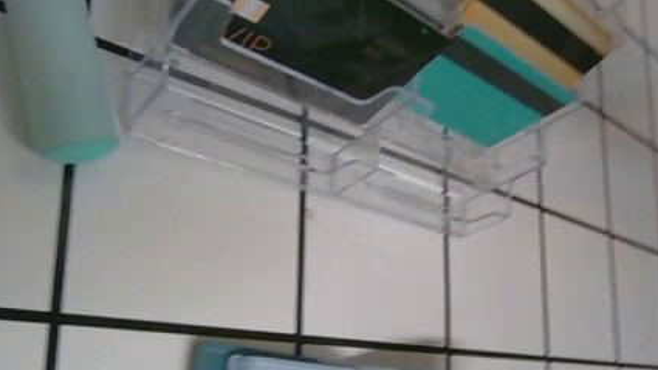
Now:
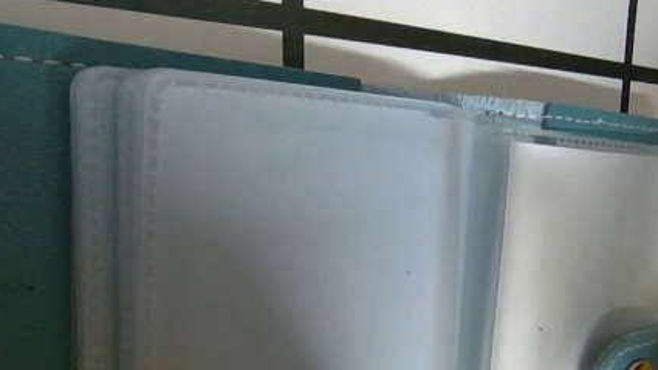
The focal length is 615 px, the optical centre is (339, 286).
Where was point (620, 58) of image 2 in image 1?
[443, 345]
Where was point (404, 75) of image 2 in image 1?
[338, 355]
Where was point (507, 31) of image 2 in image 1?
[384, 337]
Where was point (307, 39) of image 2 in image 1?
[303, 345]
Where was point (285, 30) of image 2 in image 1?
[296, 342]
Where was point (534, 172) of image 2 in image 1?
out of view
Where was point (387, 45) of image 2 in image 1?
[333, 345]
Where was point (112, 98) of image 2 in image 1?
[246, 368]
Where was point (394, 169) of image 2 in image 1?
out of view
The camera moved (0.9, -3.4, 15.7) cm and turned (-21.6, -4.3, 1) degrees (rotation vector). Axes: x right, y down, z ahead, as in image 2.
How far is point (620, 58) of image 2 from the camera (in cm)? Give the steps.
Match in image 1: (443, 345)
Lens distortion: small
With the camera's turn undone = (443, 345) rotated by (21.6, 4.3, -1) degrees = (495, 105)
Disparity in x = 495 - 620 = -125 px
Pixels from centre = 495 - 339 = 156 px
Depth = (focal length * move right - pixels from centre * move ahead) / disparity = (615 * 0.9 - 156 * 15.7) / (-125) = (553.5 - 2449.2) / (-125) = -1895.7 / (-125) = 15.2 cm
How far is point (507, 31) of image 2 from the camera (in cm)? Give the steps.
Match in image 1: (384, 337)
Lens distortion: small
With the camera's turn undone = (384, 337) rotated by (21.6, 4.3, -1) degrees = (433, 98)
Disparity in x = 433 - 507 = -74 px
Pixels from centre = 433 - 339 = 94 px
Depth = (focal length * move right - pixels from centre * move ahead) / disparity = (615 * 0.9 - 94 * 15.7) / (-74) = (553.5 - 1475.8) / (-74) = -922.3 / (-74) = 12.5 cm
